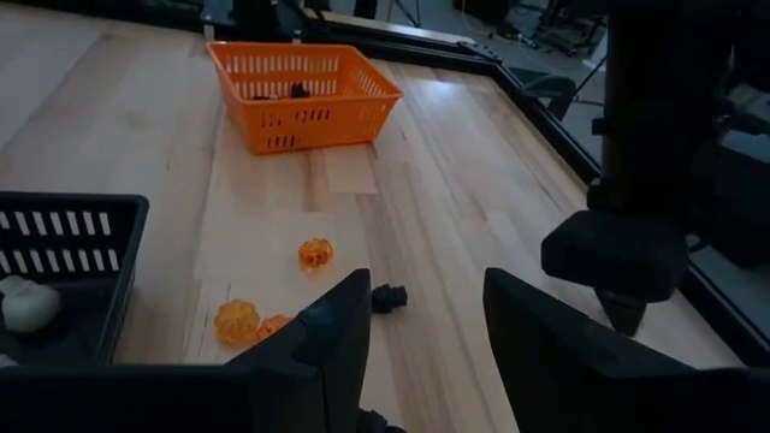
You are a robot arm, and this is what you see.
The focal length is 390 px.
1. The orange ball at pixel [236, 320] width? Roughly is fine.
Approx. 2 cm
2. Tell me the distance between the camera and the orange bin at pixel [335, 118]. Roughly is fine.
Approx. 35 cm
3. How far off is the orange ball at pixel [236, 320] from whoever took this picture? Roughly is fine.
Approx. 21 cm
